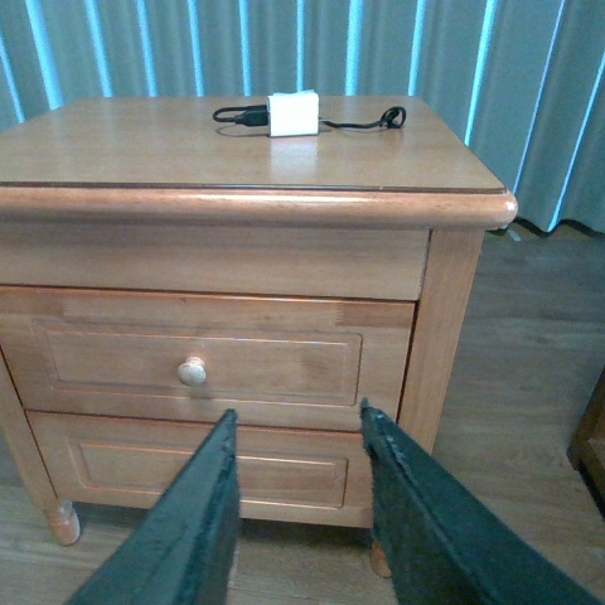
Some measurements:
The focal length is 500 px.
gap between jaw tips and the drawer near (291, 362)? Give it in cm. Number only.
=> 34.2
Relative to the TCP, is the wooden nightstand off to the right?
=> No.
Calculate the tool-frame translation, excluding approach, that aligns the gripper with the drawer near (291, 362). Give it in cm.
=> right: 2.6, then down: 19.2
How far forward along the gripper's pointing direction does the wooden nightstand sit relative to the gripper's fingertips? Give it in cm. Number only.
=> 29.4
